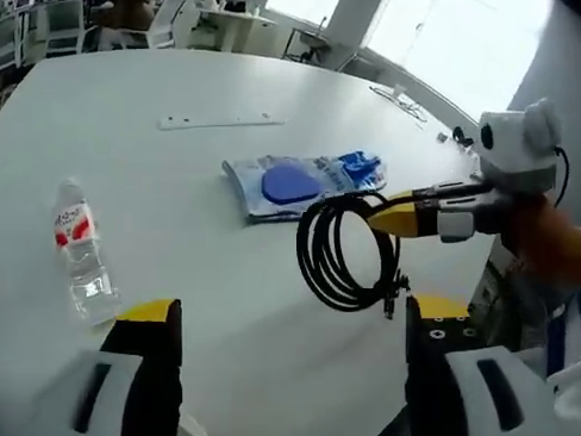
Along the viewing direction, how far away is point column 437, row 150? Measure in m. roughly 0.934 m
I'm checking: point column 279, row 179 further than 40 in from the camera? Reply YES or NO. NO
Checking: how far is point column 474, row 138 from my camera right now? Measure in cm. roughly 173.1 cm
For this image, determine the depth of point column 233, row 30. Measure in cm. roughly 292.9 cm
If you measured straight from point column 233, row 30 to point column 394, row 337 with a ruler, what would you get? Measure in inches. roughly 160.8 in
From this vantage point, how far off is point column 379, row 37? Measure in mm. roughly 2156 mm
